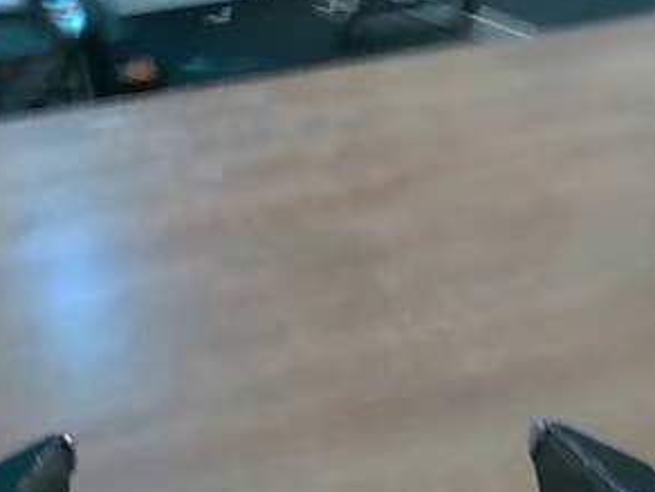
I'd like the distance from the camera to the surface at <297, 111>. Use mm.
About 545 mm from the camera.
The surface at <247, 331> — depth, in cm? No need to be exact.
Roughly 33 cm.
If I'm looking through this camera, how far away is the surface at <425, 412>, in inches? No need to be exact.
About 11 in.
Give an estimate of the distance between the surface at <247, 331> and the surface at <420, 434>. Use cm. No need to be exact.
Just about 8 cm.
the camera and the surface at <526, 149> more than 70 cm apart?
no
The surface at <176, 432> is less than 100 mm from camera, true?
no
